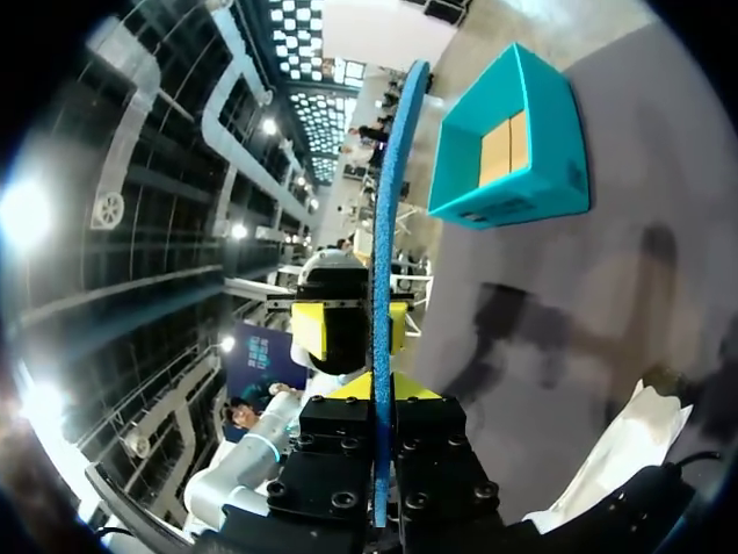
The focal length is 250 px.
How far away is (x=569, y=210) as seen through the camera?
0.896ft

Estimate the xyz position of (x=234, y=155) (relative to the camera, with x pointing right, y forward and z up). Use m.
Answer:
(-3.517, 5.083, 3.158)

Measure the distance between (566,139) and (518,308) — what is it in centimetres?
31.1

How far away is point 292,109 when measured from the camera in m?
6.11

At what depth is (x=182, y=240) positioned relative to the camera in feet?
15.07

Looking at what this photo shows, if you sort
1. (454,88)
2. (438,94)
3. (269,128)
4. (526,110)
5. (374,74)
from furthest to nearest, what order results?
(269,128) > (374,74) > (438,94) > (454,88) > (526,110)

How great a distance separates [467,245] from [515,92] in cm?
43.2

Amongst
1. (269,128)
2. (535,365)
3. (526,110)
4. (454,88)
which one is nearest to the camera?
(526,110)

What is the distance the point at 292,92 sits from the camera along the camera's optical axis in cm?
558.1

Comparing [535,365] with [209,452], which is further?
[209,452]

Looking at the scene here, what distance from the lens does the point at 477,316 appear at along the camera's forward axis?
52.5cm

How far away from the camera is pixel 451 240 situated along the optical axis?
2.403ft

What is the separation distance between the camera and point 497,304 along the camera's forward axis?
0.46m

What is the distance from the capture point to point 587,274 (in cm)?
24.3

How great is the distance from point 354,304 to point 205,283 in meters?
6.96

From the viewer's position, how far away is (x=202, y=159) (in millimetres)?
4424

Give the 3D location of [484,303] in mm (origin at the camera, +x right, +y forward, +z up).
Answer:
(260, 506, -60)

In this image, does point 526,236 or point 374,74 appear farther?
point 374,74

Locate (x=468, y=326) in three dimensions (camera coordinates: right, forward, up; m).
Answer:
(0.241, 0.552, -0.121)

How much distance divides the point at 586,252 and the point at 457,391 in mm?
437

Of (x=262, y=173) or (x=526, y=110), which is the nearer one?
(x=526, y=110)

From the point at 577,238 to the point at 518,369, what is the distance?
246 millimetres

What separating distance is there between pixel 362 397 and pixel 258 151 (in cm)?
772.9
